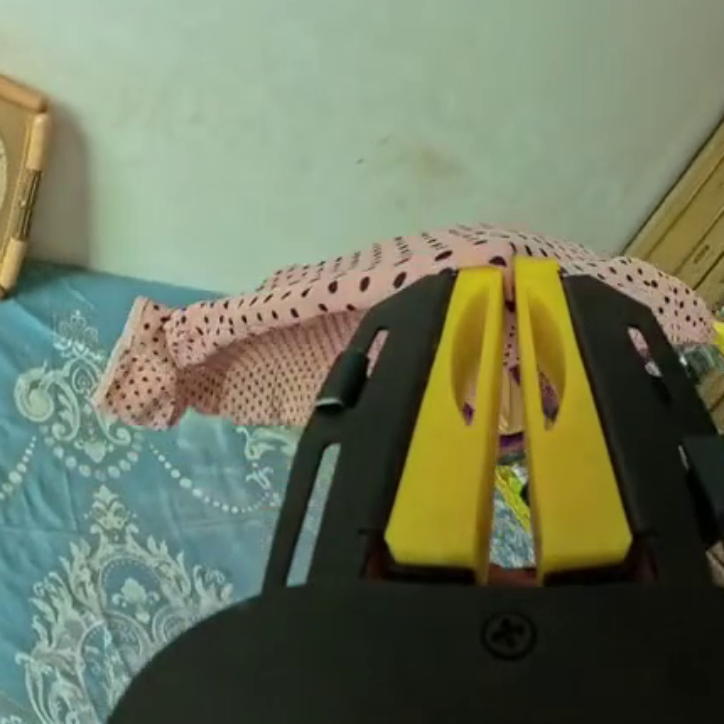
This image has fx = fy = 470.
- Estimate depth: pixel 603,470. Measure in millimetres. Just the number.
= 68
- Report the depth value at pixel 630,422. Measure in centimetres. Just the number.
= 7.2
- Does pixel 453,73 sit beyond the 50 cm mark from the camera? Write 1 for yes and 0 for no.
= 1
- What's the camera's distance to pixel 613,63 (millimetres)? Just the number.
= 1081
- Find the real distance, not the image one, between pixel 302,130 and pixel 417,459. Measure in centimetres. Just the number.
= 104.5
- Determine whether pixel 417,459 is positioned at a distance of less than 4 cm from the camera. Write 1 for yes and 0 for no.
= 0
